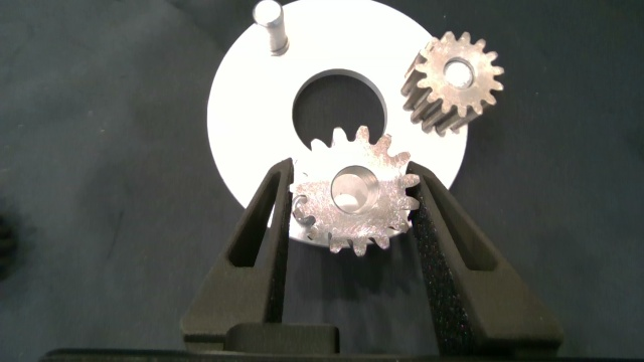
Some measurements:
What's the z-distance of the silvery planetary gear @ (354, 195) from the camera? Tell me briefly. I'd say 4.4 inches.
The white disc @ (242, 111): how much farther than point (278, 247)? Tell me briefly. That's about 3.4 inches.
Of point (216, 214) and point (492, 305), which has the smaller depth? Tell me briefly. Point (492, 305), it seems.
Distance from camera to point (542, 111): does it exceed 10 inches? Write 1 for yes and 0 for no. 0
